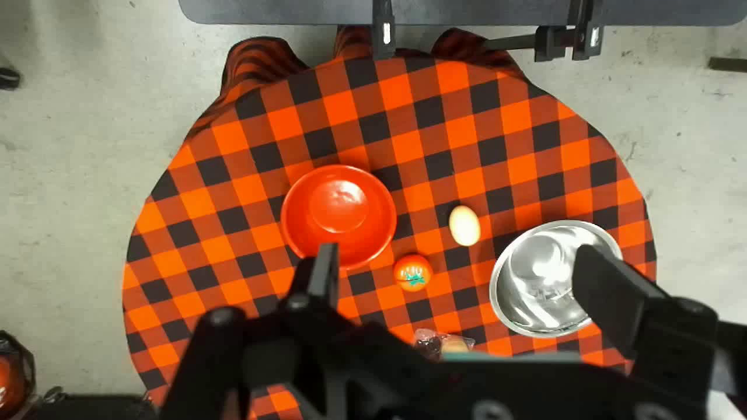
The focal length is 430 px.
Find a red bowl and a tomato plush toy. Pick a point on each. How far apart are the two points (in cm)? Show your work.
Red bowl: pixel (338, 213), depth ≈ 66.0 cm
Tomato plush toy: pixel (413, 272), depth ≈ 66.5 cm
Offset across the image ≈ 14.8 cm
Depth offset = 66.5 - 66.0 = 0.5 cm
Total distance = √(offset across the image² + depth offset²) = √(14.8² + 0.5²) = 14.8 cm
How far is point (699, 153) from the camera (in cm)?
141.0
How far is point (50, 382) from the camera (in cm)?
180.8
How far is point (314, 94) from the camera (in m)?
0.598
